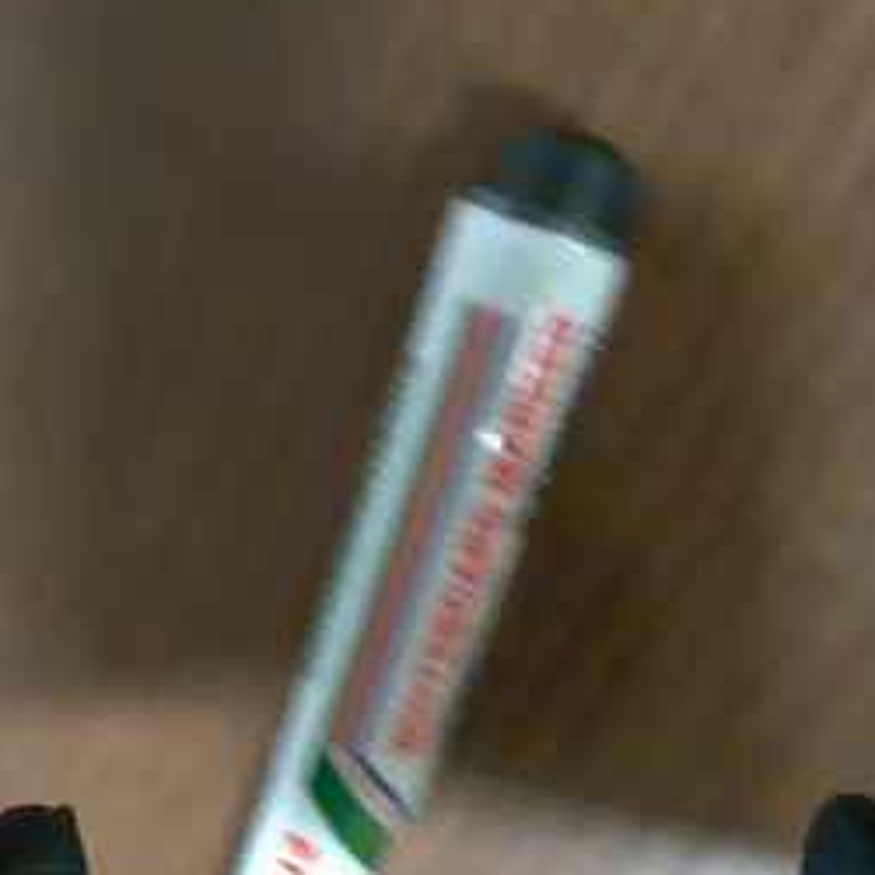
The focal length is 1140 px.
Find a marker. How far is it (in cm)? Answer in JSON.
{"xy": [526, 267], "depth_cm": 9.9}
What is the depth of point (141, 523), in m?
0.129
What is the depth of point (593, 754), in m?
0.117
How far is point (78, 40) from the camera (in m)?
0.124
